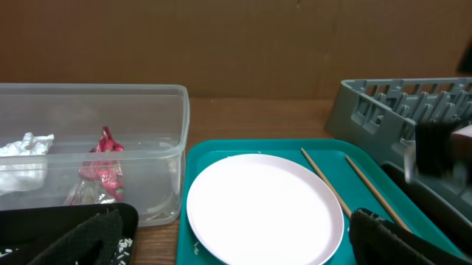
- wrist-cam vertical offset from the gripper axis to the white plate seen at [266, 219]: Down 14.8 centimetres.
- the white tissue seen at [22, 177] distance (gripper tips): 23.1 centimetres.
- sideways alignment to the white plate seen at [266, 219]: Right 3.6 centimetres.
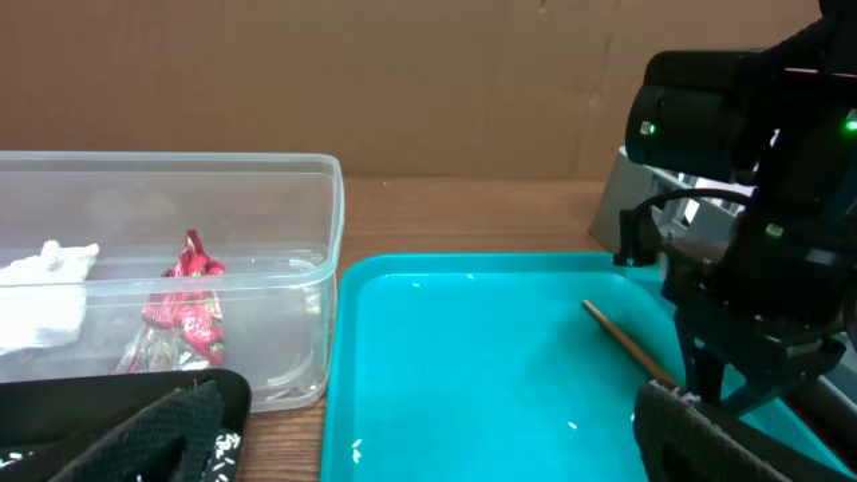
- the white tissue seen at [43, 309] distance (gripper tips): 22.4 centimetres.
